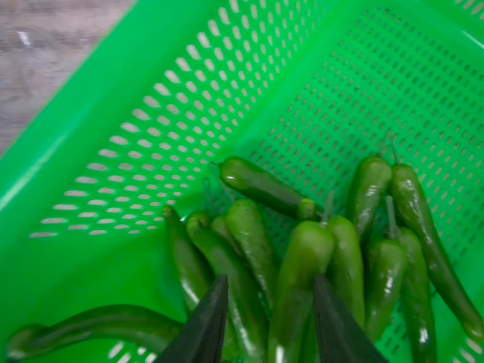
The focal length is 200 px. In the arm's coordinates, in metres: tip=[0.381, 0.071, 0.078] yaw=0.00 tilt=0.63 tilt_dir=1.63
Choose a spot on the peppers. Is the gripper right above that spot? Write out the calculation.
Peppers: at (246, 235)
Spot straight below the gripper: (272, 278)
Error right in the image ≈ -0.014 m
Error up in the image ≈ 0.021 m
Image right, in the arm's axes = (cos(yaw), sin(yaw)) = (cos(0.00), sin(0.00)) = (1.000, 0.000)
Image up, in the arm's axes = (-sin(yaw), cos(yaw)) = (0.000, 1.000)
Move = error right × image right + error up × image up = -0.014 × (1.000, 0.000) + 0.021 × (0.000, 1.000) = (-0.014, 0.021) m
Goal = tip + move = (0.381, 0.071) + (-0.014, 0.021) = (0.367, 0.092) m
Distance to move = √((-0.014)² + 0.021²) = 0.025 m
Lined up (within 0.02 m)? 0.025 ≥ 0.02, so no
